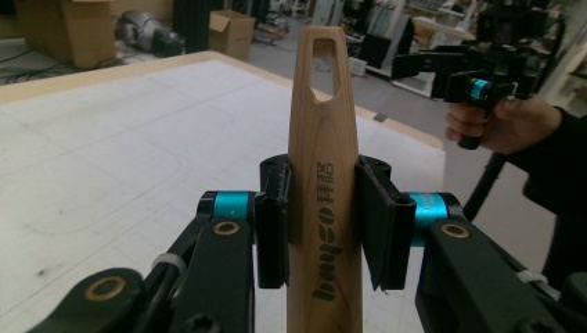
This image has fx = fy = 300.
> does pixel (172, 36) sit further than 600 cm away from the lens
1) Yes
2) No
2) No
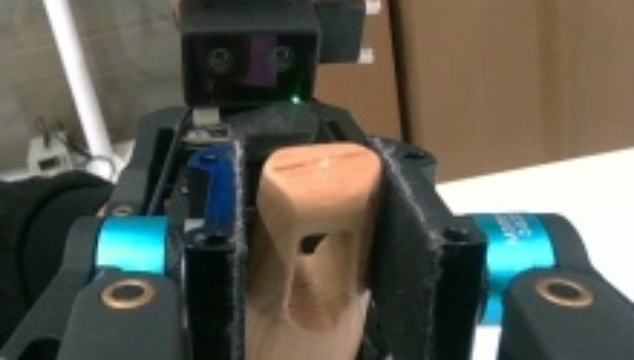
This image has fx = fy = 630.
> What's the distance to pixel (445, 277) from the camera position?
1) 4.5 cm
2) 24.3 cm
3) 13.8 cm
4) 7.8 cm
4) 7.8 cm
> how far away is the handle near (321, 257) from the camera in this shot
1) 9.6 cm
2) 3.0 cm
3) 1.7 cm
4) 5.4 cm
1) 9.6 cm
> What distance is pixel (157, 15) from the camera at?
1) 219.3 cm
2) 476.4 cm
1) 219.3 cm
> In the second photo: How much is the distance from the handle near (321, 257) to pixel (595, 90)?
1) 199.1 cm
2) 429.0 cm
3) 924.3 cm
1) 199.1 cm
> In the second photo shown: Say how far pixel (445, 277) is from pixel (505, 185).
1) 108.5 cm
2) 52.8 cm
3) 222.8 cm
2) 52.8 cm
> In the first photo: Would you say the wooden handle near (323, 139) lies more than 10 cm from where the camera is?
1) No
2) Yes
1) No
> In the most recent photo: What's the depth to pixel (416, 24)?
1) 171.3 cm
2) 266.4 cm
1) 171.3 cm
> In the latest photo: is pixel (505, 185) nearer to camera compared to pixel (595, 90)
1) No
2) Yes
2) Yes
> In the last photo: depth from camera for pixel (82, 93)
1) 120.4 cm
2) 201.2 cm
2) 201.2 cm
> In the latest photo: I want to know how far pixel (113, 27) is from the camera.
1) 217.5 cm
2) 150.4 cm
1) 217.5 cm
